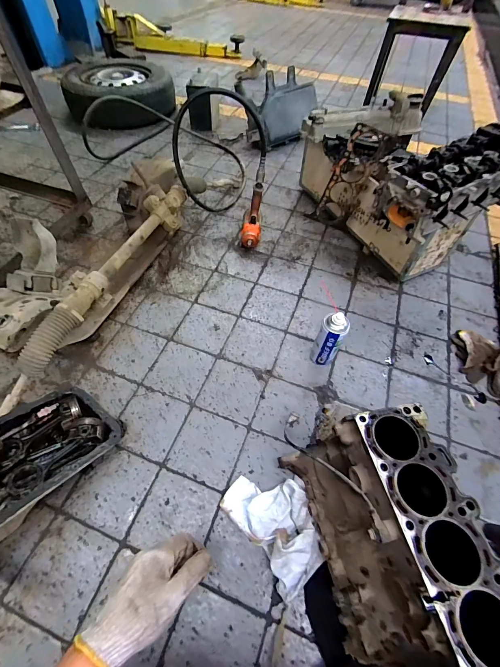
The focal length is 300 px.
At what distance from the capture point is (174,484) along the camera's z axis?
650 millimetres

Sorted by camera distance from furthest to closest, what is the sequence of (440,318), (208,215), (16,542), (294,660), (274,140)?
(274,140) → (208,215) → (440,318) → (16,542) → (294,660)

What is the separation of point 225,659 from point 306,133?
1.44 m

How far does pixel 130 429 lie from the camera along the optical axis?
711 millimetres

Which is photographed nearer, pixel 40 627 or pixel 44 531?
pixel 40 627

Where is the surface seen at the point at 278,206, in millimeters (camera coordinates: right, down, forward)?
(120, -549, 1295)

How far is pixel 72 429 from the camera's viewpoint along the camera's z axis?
63.1cm

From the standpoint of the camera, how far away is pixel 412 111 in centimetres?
106.4

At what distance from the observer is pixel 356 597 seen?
461 mm

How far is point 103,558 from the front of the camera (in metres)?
0.57

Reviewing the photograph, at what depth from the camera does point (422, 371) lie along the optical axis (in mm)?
842

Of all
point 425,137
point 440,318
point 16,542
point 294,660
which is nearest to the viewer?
point 294,660

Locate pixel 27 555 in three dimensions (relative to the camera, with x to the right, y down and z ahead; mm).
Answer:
(-435, 433, 567)

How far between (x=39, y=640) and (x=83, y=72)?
236.5 cm

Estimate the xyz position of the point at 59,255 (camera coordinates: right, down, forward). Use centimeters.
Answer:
(-67.0, -27.3, 103.9)

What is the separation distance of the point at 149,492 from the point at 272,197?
1220 millimetres

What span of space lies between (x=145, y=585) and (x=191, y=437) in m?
0.36

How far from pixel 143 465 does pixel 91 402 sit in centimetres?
20.1

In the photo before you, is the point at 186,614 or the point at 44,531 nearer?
the point at 186,614

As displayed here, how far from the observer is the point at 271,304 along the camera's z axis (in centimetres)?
95.7

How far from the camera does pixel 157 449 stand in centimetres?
68.9

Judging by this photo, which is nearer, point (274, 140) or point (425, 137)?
point (274, 140)

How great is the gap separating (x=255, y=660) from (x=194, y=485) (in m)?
0.30
